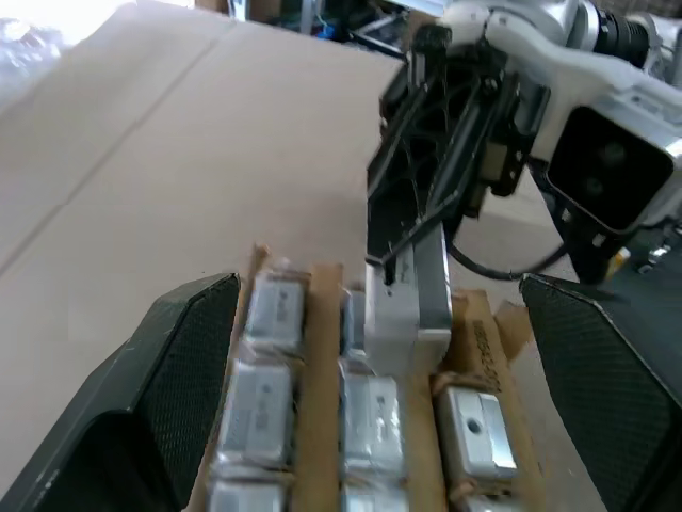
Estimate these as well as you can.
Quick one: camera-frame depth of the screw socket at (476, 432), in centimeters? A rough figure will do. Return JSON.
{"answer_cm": 17}
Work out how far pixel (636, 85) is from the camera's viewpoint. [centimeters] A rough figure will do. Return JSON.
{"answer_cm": 14}
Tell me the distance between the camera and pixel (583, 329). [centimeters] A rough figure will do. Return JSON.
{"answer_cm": 8}
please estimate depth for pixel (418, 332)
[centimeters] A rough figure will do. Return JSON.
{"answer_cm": 13}
